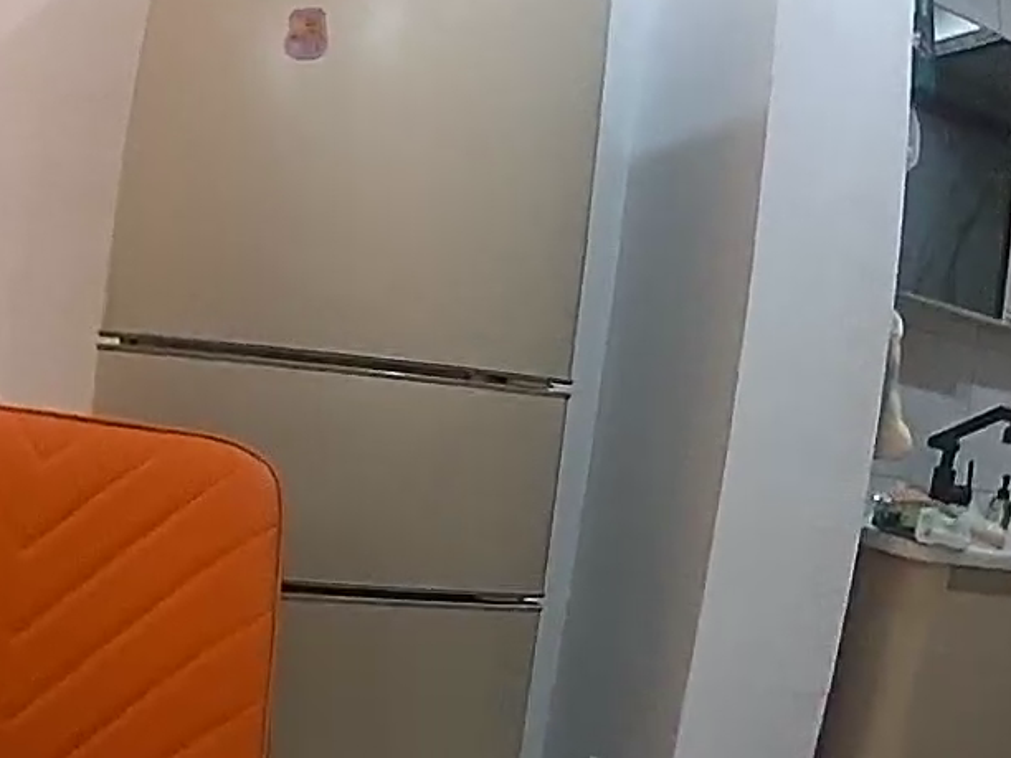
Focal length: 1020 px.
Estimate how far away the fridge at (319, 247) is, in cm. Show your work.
True size ≈ 52.1 cm
Opposite edges: (115, 223), (584, 279)
Apparent size = √((584 - 115)² + (279 - 223)²) = 472 px
Distance from the camera = focal length · true size / apparent size = 1020 · 52.1 / 472 = 112.6 cm
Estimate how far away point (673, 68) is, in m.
1.525
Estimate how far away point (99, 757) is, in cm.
61.5
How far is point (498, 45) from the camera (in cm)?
106.1
